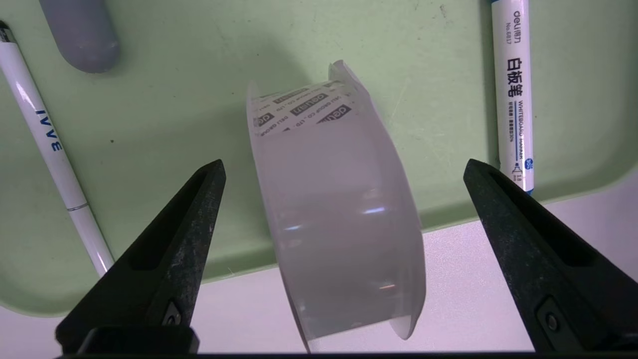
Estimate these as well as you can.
Q1. Width across the upright tape roll, please. Reply in plain English.
A1. The width of the upright tape roll is 38 millimetres.

Q2. How long is the upright tape roll at its longest point? Reply in plain English.
A2. The overall length of the upright tape roll works out to 80 millimetres.

Q3. how far away is the upright tape roll from the camera in this shot
Reply in plain English.
A3. Relative to the camera, the upright tape roll sits at a depth of 83 millimetres.

